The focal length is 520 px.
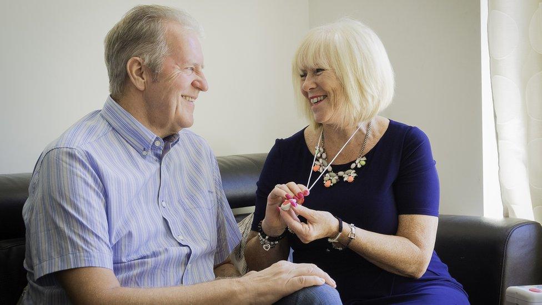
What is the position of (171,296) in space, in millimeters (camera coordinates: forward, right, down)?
(1197, -228, 330)

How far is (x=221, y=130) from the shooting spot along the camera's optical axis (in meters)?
2.80

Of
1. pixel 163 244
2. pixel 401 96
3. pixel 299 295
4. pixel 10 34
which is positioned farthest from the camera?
pixel 401 96

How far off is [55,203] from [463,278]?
1413mm

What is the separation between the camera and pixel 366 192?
62.9 inches

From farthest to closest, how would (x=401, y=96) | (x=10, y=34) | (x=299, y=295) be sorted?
(x=401, y=96)
(x=10, y=34)
(x=299, y=295)

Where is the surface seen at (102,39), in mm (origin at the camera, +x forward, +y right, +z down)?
(2338, -753, -503)

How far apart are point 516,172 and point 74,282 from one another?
5.42 feet

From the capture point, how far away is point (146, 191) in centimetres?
143

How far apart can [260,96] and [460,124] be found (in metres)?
1.15

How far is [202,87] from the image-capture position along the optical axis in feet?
5.01

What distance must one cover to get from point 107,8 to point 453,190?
5.82 feet

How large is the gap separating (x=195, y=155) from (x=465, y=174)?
1297 mm

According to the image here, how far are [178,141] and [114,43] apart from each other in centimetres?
35

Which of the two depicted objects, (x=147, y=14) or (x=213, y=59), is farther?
(x=213, y=59)

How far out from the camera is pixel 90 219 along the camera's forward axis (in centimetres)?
121

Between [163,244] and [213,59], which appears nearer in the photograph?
[163,244]

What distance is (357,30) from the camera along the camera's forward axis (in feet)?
5.62

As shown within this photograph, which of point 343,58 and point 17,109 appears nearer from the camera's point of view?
point 343,58

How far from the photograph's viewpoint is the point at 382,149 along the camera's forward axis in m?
1.65

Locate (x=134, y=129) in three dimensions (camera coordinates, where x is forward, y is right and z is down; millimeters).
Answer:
(1405, -366, -61)

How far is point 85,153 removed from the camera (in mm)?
1269

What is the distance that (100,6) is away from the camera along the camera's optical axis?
234cm
